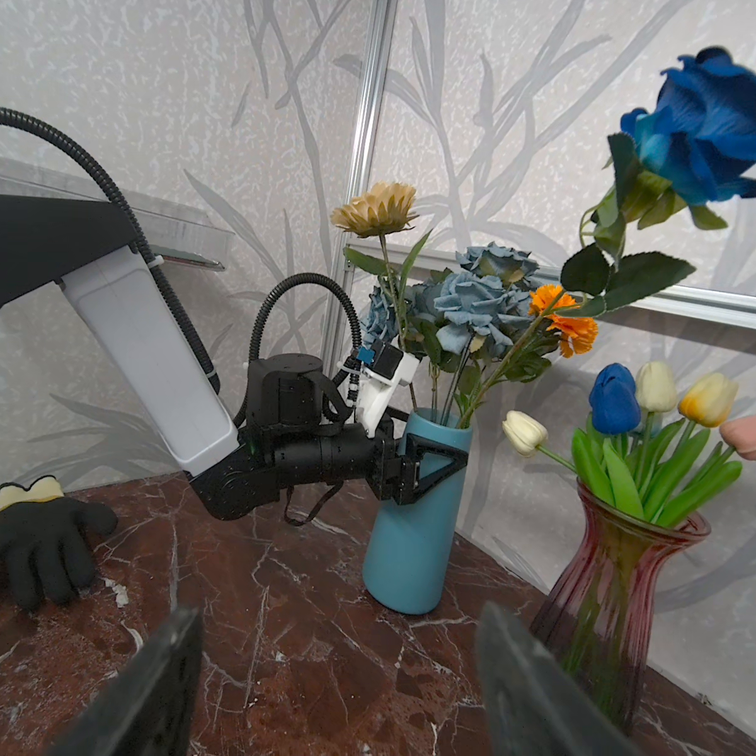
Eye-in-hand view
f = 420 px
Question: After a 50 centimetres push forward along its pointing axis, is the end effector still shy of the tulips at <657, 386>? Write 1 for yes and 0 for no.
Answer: 0

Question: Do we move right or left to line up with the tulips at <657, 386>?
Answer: right

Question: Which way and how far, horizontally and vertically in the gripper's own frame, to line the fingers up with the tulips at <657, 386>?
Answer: right by 28.3 centimetres and down by 8.5 centimetres

